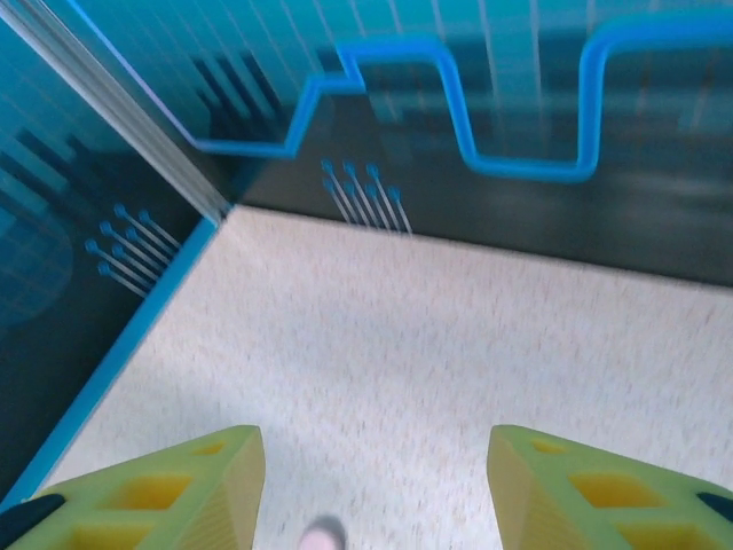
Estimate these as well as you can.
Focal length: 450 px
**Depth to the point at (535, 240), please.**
53.9 cm

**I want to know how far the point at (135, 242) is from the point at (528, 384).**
67.3 cm

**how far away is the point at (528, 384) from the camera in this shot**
48.4 cm

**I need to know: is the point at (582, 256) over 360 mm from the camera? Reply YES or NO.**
YES

